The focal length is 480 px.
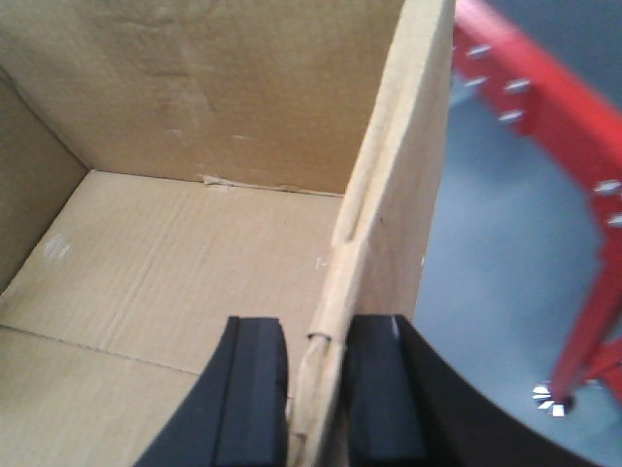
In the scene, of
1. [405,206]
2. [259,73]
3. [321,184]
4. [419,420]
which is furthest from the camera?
[321,184]

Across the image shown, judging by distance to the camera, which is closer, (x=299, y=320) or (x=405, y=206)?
(x=405, y=206)

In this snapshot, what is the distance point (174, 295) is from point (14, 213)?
5.76 inches

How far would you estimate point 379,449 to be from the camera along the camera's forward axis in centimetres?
7.2

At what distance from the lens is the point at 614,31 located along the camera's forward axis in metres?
0.72

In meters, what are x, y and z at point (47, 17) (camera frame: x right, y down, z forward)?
(-0.159, -0.121, 0.294)

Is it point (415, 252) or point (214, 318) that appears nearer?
point (415, 252)

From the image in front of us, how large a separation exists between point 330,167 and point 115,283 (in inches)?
7.10

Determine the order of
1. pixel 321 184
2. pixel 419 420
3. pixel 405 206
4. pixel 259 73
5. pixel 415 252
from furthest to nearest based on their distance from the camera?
pixel 321 184
pixel 259 73
pixel 415 252
pixel 405 206
pixel 419 420

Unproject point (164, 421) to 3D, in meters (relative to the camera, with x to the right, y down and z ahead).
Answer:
(-0.086, 0.121, 0.288)

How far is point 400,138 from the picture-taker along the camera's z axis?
4.74 inches

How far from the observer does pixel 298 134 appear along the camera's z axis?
314 mm

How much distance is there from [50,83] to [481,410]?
1.173 ft

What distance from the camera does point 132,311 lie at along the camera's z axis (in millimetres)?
338

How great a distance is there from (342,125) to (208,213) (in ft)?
0.45

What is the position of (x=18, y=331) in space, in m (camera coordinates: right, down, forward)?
(-0.209, 0.082, 0.348)

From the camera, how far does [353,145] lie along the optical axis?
31.4 centimetres

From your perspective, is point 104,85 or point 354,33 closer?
point 354,33

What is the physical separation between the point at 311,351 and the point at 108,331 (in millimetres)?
281

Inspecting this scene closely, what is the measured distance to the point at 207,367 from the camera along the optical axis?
0.296ft

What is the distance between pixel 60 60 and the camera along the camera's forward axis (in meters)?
0.32

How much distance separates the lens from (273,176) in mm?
347

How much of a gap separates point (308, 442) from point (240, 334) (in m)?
0.02
